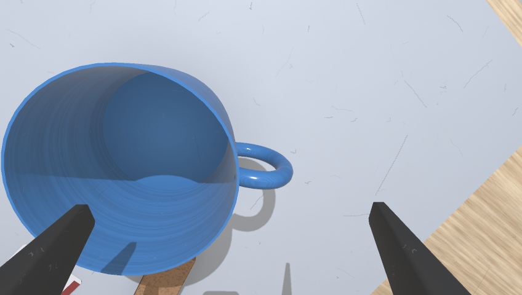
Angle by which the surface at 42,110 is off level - 90°
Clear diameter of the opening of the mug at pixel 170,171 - 9.7 cm
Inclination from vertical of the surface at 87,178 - 2°
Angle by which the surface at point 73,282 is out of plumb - 90°
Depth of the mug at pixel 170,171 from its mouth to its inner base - 9.3 cm
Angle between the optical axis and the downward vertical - 17°
